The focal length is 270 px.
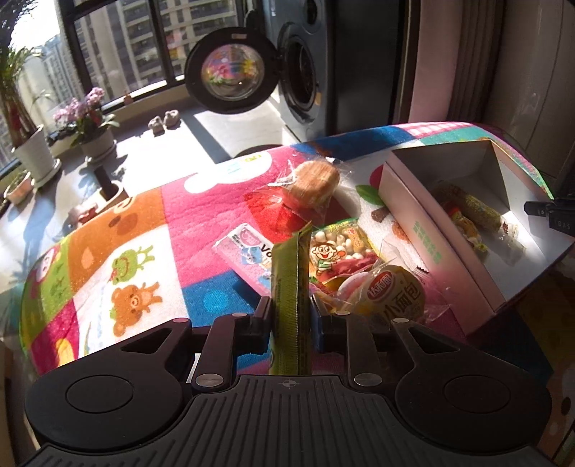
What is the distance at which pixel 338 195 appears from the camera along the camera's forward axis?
32.5 centimetres

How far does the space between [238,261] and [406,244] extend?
6.88 inches

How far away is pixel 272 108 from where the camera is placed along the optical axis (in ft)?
5.504

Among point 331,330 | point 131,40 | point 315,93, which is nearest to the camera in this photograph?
point 331,330

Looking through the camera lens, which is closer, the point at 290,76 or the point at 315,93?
the point at 315,93

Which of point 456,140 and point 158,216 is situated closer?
point 158,216

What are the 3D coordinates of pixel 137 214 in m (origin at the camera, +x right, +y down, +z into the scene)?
(-0.206, -0.030, 0.324)

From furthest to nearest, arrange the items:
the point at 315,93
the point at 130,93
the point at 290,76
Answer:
the point at 130,93
the point at 290,76
the point at 315,93

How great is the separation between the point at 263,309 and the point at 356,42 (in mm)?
830

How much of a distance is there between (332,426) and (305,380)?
0.056 feet

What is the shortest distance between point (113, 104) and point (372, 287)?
2.382m

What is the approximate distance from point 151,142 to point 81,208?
1.138m

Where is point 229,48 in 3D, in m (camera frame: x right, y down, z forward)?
(-0.302, -0.941, 1.081)

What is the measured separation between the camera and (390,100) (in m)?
0.628

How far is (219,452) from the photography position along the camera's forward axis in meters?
0.037

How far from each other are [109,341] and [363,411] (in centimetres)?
27.1

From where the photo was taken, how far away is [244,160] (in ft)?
1.224

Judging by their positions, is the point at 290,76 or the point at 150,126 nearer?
the point at 290,76

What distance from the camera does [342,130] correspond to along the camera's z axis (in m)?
0.975

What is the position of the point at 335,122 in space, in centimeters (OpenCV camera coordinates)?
(18.1, -45.4, 99.3)

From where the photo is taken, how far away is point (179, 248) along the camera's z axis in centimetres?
28.2

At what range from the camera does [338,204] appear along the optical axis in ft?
1.036

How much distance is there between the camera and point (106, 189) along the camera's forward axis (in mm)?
686
